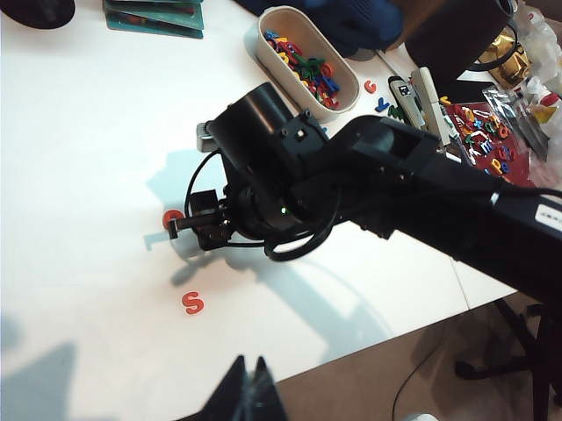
How far does the point at (x=255, y=119) lie from the point of view of this shot?
1: 281 millimetres
2: 512 millimetres
1
What's the camera depth reading for the point at (x=67, y=301)?
1: 817 millimetres
2: 388 millimetres
2
Compare the depth of the point at (x=187, y=36) and the point at (x=250, y=273). Which is farther?
1: the point at (x=250, y=273)
2: the point at (x=187, y=36)
2
camera to the point at (x=314, y=203) distance pls
1: 623 millimetres
2: 942 millimetres
3: 272 millimetres
4: 412 millimetres
3
